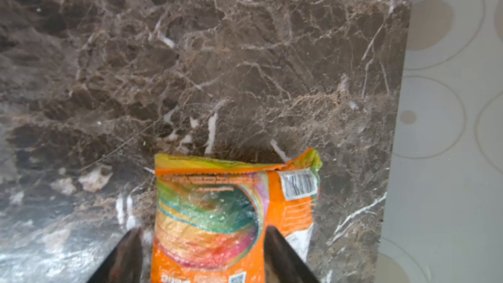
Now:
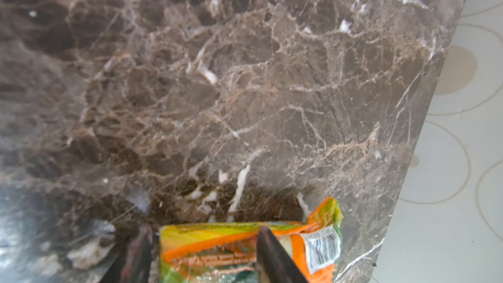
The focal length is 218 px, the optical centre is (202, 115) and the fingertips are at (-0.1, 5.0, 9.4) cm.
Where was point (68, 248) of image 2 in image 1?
[78, 174]
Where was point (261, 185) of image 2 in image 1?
[231, 131]
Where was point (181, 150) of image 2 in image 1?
[154, 100]
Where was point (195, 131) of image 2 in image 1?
[163, 85]
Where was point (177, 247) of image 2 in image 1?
[168, 168]
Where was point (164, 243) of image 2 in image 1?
[157, 164]
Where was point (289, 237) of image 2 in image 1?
[265, 172]
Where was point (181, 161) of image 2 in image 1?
[156, 109]
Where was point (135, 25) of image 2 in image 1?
[105, 9]
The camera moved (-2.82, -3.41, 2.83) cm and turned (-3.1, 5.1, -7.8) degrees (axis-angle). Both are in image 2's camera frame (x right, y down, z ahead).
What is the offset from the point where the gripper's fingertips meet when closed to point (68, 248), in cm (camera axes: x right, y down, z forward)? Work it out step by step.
Match in image 1: (78, 174)
Lens distortion: small
With the camera's turn undone = (78, 174) rotated by (3.1, -5.1, 7.8) degrees = (46, 145)
Shift in y = 145 - 248 = -103 px
Pixels from centre = 145 - 115 = 30 px
Depth = (focal length × move down - pixels from centre × move ahead) / shift = (218 × (-3.41) - 30 × 2.83) / (-103) = (-743.38 - 84.9) / (-103) = -828.28 / (-103) = 8.0 cm
Right of the camera ≈ -5.0 cm
Down from the camera ≈ 4.6 cm
Offset = (right, down, depth) - fingertips = (-5.0, 4.6, 8.0) - (-0.1, 5.0, 9.4) = (-4.9, -0.4, -1.4) cm
Between the fingers? maybe
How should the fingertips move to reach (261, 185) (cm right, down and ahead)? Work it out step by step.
Match in image 1: (231, 131)
Lens distortion: small
With the camera's turn undone = (231, 131) rotated by (3.1, -5.1, 7.8) degrees = (210, 122)
Shift in y = 122 - 185 = -63 px
Pixels from centre = 122 - 115 = 7 px
Depth = (focal length × move down - pixels from centre × move ahead) / shift = (218 × (-3.41) - 7 × 2.83) / (-63) = (-743.38 - 19.81) / (-63) = -763.19 / (-63) = 12.1 cm
Right of the camera ≈ 3.3 cm
Down from the camera ≈ 3.6 cm
Offset = (right, down, depth) - fingertips = (3.3, 3.6, 12.1) - (-0.1, 5.0, 9.4) = (3.4, -1.4, 2.7) cm
Between the fingers? no
